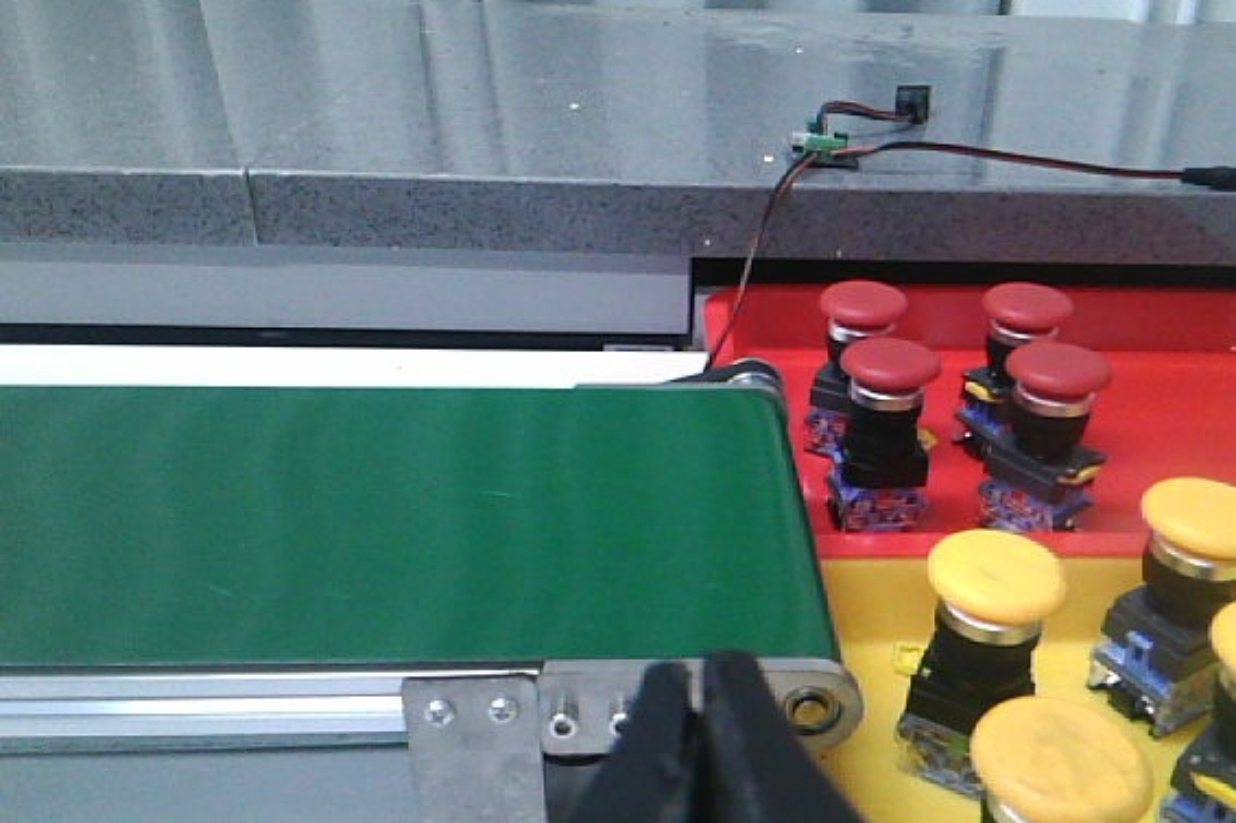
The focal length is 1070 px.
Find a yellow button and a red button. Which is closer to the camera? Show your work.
Yellow button: pixel (992, 573), depth ≈ 29.3 cm
Red button: pixel (885, 365), depth ≈ 40.4 cm
Depths: 29.3 < 40.4
Closer to the camera: yellow button
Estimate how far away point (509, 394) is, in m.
0.390
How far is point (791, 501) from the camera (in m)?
0.338
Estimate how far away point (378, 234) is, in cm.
54.5
